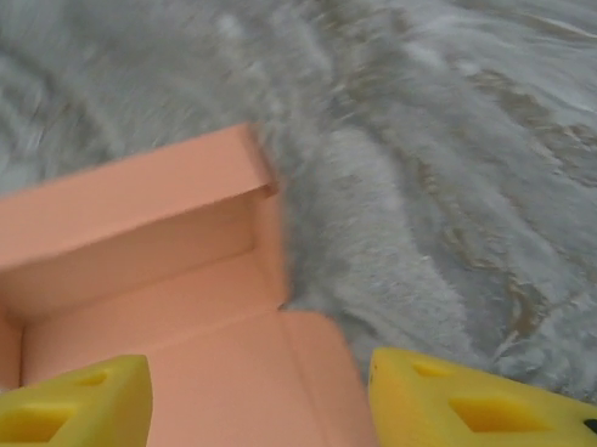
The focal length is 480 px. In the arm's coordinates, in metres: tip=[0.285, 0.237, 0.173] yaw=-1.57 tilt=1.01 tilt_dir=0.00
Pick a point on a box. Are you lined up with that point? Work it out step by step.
Box: at (108, 232)
Where the gripper would land, going straight down: (264, 445)
Error right in the picture ≈ -0.055 m
Error up in the picture ≈ 0.062 m
Picture right, in the arm's axes = (cos(yaw), sin(yaw)) = (cos(-1.57), sin(-1.57)) = (0.001, -1.000)
Picture up, in the arm's axes = (-sin(yaw), cos(yaw)) = (1.000, 0.001)
Move = error right * picture right + error up * picture up = -0.055 * (0.001, -1.000) + 0.062 * (1.000, 0.001) = (0.062, 0.055) m
New position = tip + move = (0.285, 0.237) + (0.062, 0.055) = (0.347, 0.292) m
Distance to move = sqrt(0.062^2 + 0.055^2) = 0.083 m
Lined up (within 0.02 m)? 0.083 >= 0.02, so no
